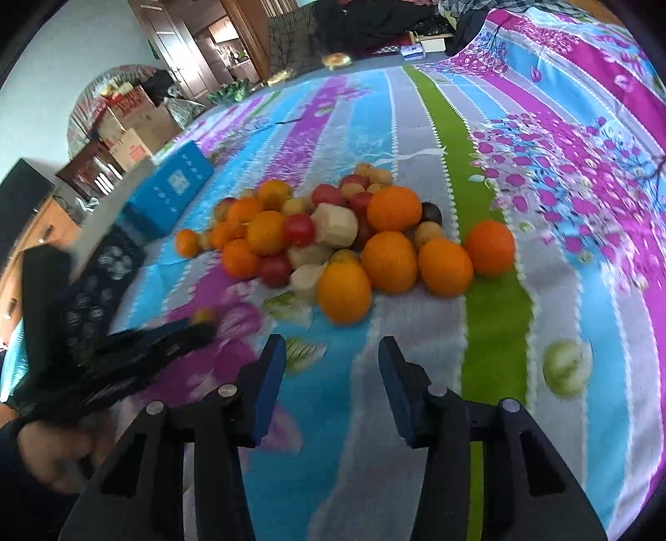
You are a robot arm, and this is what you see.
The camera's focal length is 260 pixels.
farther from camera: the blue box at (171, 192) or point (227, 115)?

Point (227, 115)

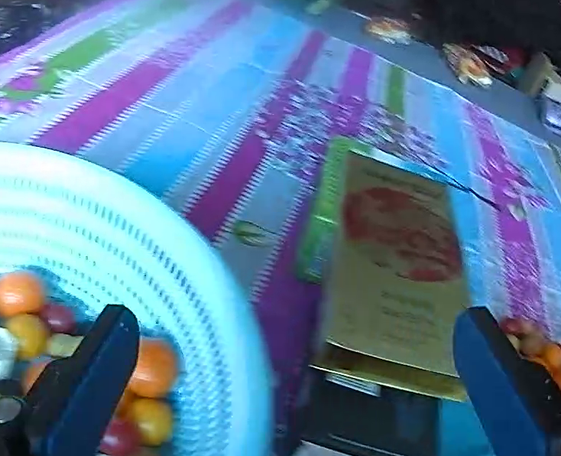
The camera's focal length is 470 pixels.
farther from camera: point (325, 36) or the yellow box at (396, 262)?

Point (325, 36)

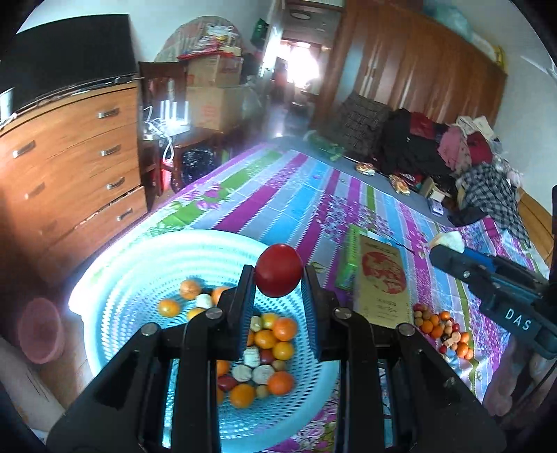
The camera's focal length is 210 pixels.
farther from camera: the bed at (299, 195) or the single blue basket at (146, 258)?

The bed

